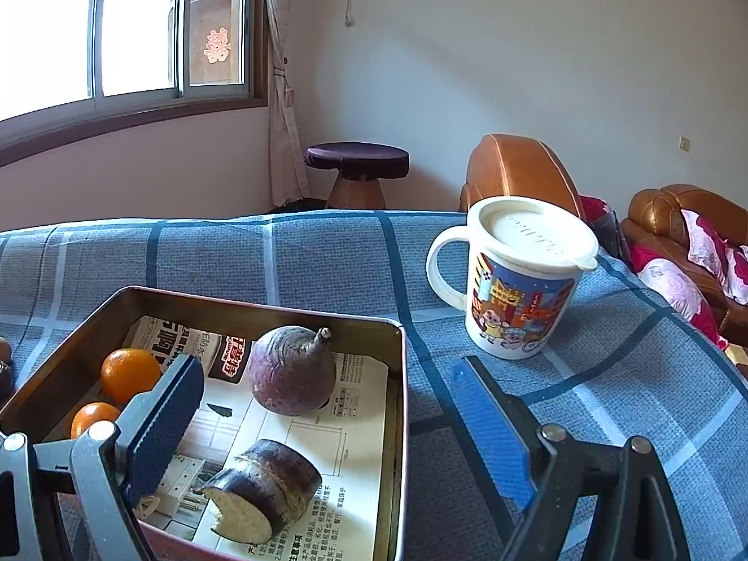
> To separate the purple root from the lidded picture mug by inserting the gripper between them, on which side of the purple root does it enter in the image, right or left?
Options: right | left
right
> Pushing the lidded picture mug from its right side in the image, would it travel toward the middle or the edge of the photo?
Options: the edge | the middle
the middle
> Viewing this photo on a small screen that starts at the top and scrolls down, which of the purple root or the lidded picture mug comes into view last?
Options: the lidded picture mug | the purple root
the purple root
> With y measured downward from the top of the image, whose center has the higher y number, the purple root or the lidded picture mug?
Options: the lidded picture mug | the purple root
the purple root
